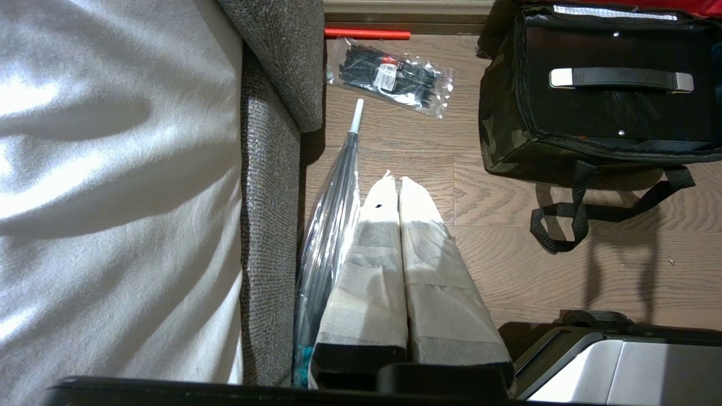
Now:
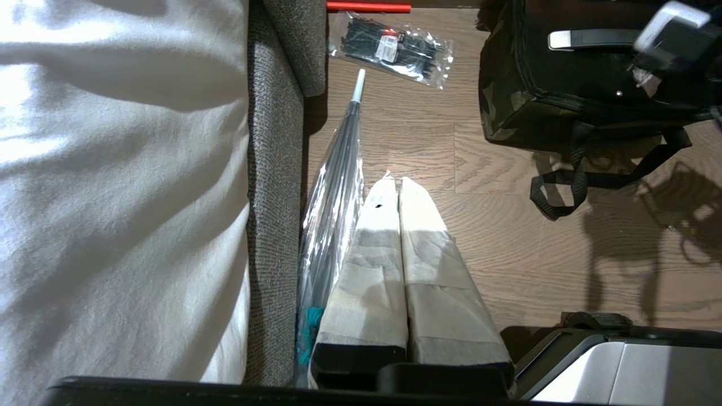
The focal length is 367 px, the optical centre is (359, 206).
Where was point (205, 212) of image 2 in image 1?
[193, 305]
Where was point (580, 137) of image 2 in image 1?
[581, 176]
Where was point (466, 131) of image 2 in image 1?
[465, 161]
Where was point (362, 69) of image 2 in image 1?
[360, 98]
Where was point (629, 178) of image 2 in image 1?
[631, 212]
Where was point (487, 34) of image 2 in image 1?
[488, 62]
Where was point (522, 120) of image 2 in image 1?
[522, 156]
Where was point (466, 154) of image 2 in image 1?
[465, 185]
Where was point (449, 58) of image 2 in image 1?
[448, 87]
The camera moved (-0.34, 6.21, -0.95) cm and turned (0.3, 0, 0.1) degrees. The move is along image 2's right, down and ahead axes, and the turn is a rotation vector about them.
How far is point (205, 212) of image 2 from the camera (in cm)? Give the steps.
Match in image 1: (193, 305)
Lens distortion: small
Without the rotation = (193, 305) rotated by (-0.3, 0, -0.1) degrees = (193, 307)
Shift in y = 307 - 212 = 95 px
Pixels from centre = 307 - 206 = 101 px
Depth = (focal length * move down - pixels from centre * move ahead) / shift = (367 * 6.21 - 101 * (-0.95)) / 95 = (2279.07 - (-95.95)) / 95 = 2375.02 / 95 = 25.0 cm
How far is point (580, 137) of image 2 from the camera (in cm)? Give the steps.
Match in image 1: (581, 176)
Lens distortion: small
Without the rotation = (581, 176) rotated by (-0.3, 0, -0.1) degrees = (581, 178)
Shift in y = 178 - 137 = 41 px
Pixels from centre = 178 - 206 = -28 px
Depth = (focal length * move down - pixels from centre * move ahead) / shift = (367 * 6.21 - (-28) * (-0.95)) / 41 = (2279.07 - 26.6) / 41 = 2252.47 / 41 = 54.9 cm
